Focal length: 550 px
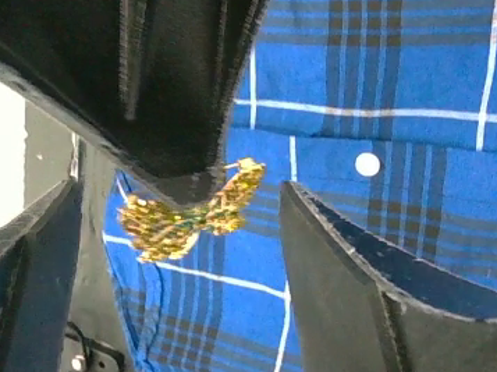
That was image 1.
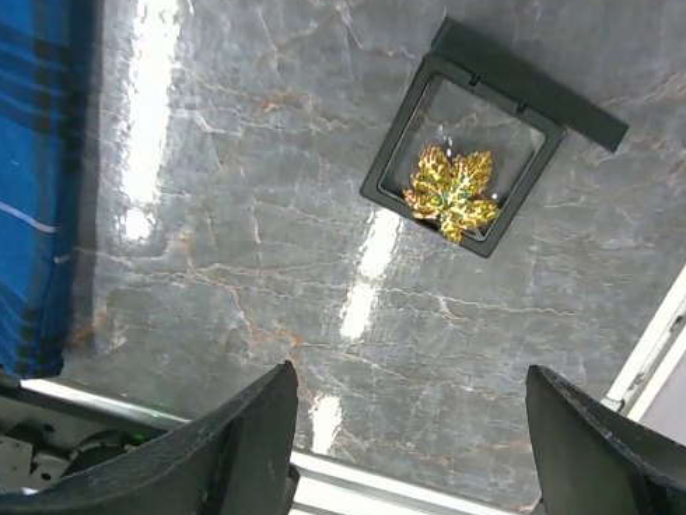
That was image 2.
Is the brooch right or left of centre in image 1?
left
